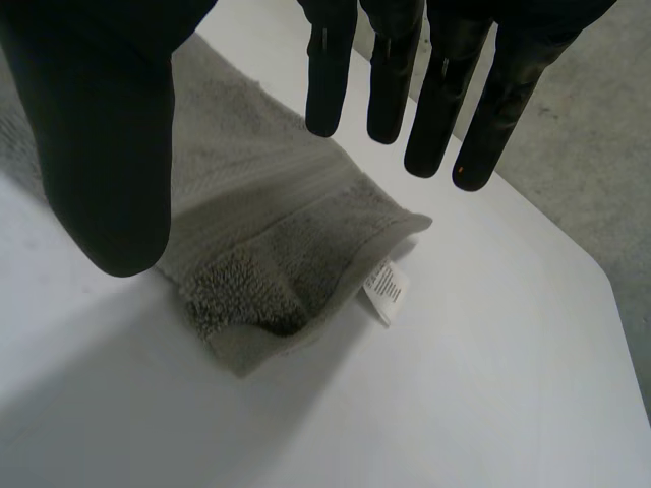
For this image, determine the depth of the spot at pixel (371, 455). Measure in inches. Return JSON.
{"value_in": 7.0}
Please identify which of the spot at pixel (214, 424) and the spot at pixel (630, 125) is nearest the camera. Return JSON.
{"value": "spot at pixel (214, 424)"}
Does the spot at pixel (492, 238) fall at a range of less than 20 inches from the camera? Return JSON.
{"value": true}
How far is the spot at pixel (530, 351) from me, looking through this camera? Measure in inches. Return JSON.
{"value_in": 12.3}
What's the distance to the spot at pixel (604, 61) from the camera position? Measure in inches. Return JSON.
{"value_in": 20.6}
